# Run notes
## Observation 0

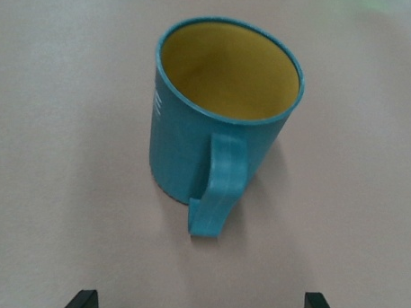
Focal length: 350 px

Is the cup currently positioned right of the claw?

yes

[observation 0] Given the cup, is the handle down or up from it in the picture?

down

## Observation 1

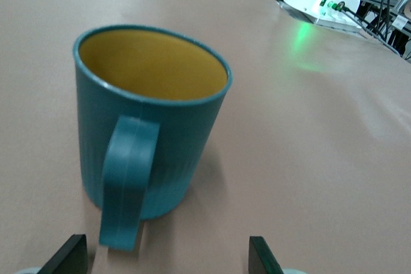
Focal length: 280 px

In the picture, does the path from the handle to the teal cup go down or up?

up

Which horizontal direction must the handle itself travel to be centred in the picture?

right

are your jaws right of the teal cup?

yes

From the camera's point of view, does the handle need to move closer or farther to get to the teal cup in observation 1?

farther

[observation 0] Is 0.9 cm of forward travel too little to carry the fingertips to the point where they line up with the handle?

yes

